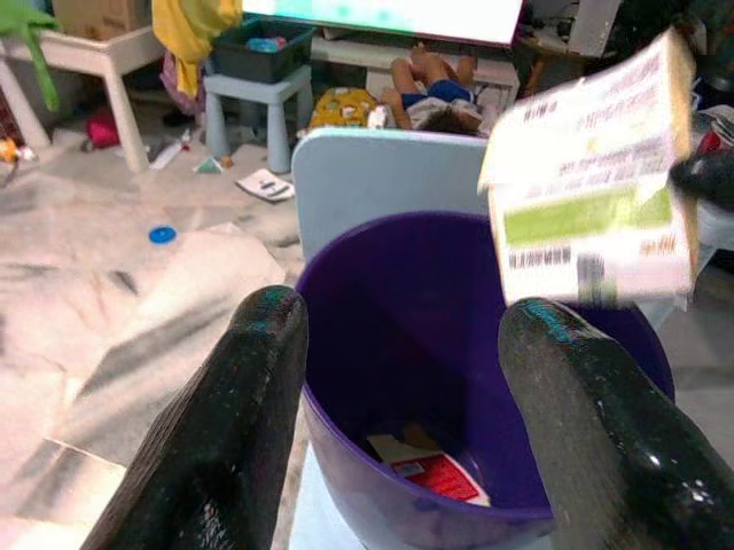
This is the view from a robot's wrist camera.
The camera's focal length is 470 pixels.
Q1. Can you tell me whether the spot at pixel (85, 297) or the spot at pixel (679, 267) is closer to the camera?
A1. spot at pixel (679, 267)

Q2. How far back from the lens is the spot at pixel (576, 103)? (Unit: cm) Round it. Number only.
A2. 29

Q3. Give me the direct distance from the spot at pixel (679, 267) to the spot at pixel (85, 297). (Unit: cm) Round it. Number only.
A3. 119

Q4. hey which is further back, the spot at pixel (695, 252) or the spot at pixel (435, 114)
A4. spot at pixel (435, 114)

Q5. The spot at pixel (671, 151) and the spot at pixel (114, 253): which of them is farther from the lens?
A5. spot at pixel (114, 253)

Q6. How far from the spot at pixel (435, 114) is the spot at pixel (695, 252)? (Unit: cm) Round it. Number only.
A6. 93

